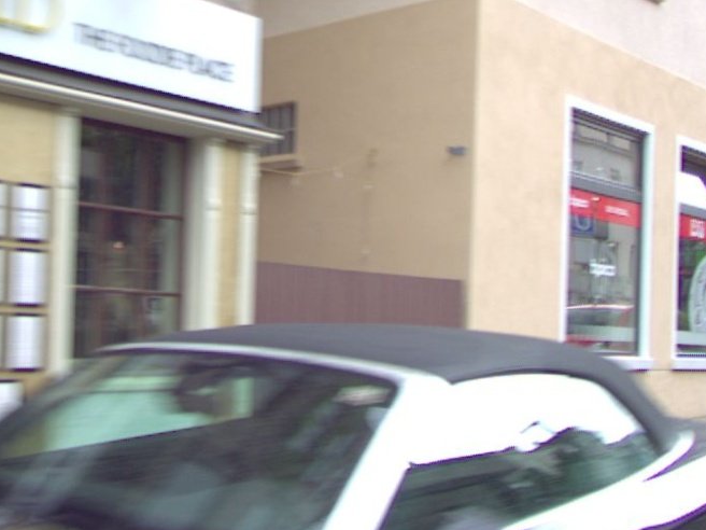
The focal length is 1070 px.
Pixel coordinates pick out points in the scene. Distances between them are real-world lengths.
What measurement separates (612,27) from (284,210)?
12.6 feet

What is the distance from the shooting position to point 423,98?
404 inches

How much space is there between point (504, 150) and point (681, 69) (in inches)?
163

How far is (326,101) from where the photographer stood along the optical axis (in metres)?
10.9

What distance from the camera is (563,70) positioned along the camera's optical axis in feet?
36.7

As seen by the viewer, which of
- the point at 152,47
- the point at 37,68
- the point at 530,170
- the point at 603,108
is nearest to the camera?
the point at 37,68

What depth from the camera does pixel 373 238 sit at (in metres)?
10.5

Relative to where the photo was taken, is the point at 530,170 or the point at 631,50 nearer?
the point at 530,170

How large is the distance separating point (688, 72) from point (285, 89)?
506 cm

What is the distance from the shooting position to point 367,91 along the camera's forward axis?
10627 millimetres

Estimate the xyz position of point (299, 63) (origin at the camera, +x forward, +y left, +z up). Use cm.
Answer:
(1112, 57, 198)

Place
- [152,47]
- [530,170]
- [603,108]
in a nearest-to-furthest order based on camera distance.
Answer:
[152,47] → [530,170] → [603,108]

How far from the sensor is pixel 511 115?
1033 centimetres

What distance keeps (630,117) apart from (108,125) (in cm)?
732

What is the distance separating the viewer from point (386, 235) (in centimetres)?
1042

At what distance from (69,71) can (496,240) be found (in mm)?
5066

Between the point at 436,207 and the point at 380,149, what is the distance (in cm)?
82

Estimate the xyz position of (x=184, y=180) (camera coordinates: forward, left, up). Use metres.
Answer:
(7.11, 1.12, 0.55)

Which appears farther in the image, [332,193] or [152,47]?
[332,193]

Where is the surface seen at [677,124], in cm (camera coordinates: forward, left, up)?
(1343, -354, 153)

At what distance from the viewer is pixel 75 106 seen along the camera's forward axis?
607cm

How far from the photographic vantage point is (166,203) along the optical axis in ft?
24.1

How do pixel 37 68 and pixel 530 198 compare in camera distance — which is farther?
pixel 530 198
